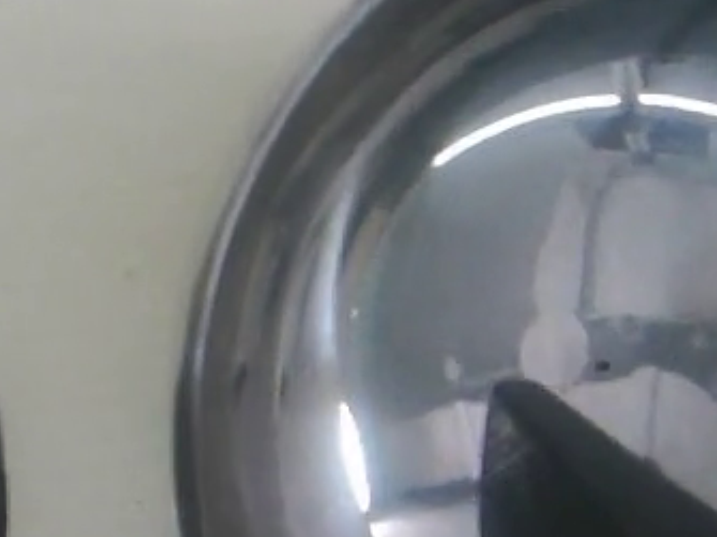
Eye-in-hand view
The surface at (x=277, y=424) and the surface at (x=322, y=512): distance? In inches, please. Format: JSON
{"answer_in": 0.6}

Estimate how far the surface at (x=225, y=65) lies from the surface at (x=422, y=277) in the physical scene. In inches, please. Format: JSON
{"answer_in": 2.0}

What is the direct line distance between the surface at (x=150, y=150) and the surface at (x=384, y=105)? In inches, please. Format: JSON
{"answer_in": 1.6}

Range to the surface at (x=422, y=277)? In inches, please. Format: JSON
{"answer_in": 6.9}

